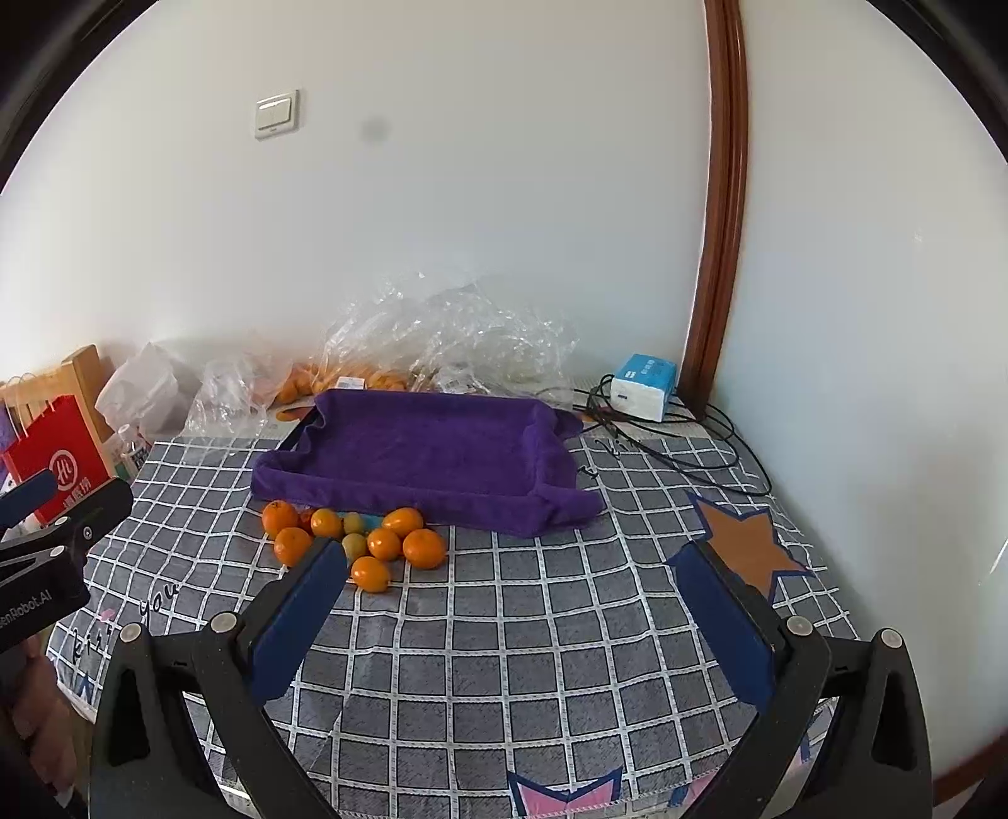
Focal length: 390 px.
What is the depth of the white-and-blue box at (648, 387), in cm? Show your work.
Real size ~ 9.4 cm
Edges: (613, 376), (670, 395)
Size in pixels = sqrt((670 - 613)**2 + (395 - 376)**2) = 60 px
Distance from the camera = focal length * real size / size in pixels = 390 * 9.4 / 60 = 61.1 cm
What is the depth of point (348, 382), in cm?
59.3
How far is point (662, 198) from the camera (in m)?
0.573
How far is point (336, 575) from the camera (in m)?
0.099
